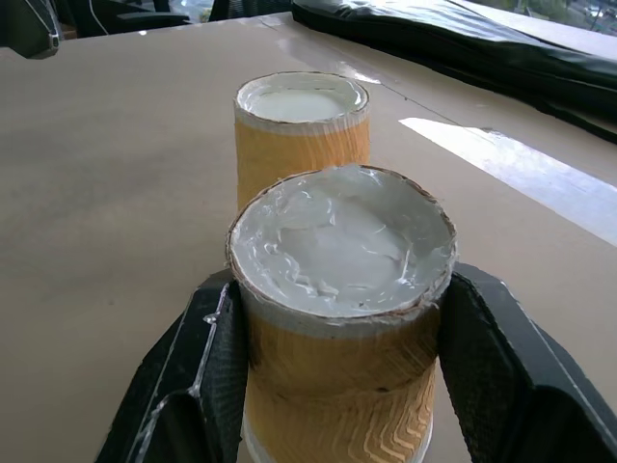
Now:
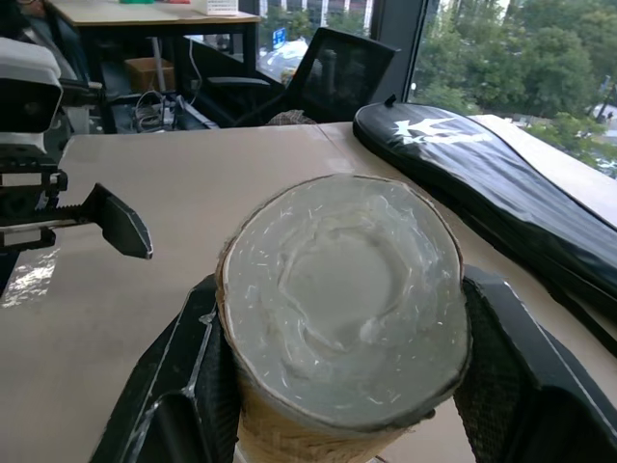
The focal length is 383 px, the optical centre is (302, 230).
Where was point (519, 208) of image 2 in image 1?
[488, 35]
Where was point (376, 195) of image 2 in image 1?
moved
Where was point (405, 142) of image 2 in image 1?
[353, 7]
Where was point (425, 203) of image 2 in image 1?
moved
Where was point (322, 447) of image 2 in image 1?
on the gripper
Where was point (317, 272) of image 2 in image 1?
moved
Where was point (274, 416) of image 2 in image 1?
on the gripper
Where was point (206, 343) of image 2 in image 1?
on the gripper
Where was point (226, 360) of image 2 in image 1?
on the gripper
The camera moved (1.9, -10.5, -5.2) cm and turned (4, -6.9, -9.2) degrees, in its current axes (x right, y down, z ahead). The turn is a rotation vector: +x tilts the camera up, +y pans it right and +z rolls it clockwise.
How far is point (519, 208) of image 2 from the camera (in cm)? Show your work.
Match in image 1: (488, 35)
Lens distortion: small
Corrected for the turn = (488, 35) rotated by (-4, 6.9, 9.2) degrees = (571, 92)
Disparity in y = 92 - 208 = -116 px
Pixels from centre = 92 - 230 = -138 px
Depth = (focal length * move down - pixels from centre * move ahead) / disparity = (383 * (-10.5) - (-138) * (-5.2)) / (-116) = (-4021.5 - 717.6) / (-116) = -4739.1 / (-116) = 40.9 cm
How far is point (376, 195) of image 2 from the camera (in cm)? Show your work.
Match in image 1: it moved, so can't triangulate
Depth: about 8.8 cm
